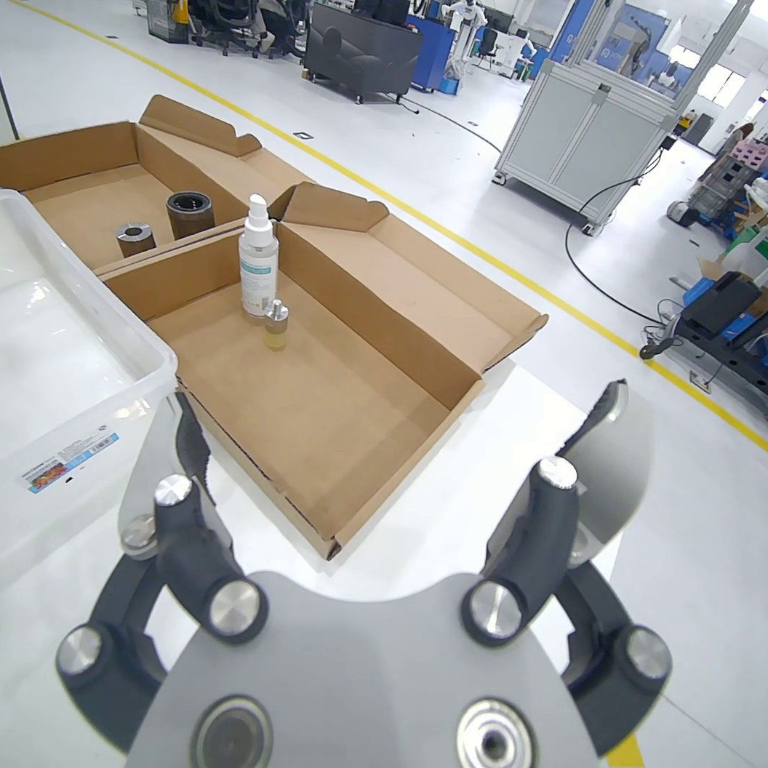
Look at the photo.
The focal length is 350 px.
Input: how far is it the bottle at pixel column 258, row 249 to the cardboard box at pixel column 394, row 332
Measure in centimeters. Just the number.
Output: 17.0
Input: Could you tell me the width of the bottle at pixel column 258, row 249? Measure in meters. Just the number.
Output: 0.039
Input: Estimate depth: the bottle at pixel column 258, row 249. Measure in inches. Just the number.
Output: 13.8
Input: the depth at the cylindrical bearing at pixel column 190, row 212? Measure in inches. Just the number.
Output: 15.9
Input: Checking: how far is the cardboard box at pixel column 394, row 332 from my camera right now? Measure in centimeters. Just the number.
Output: 40.8
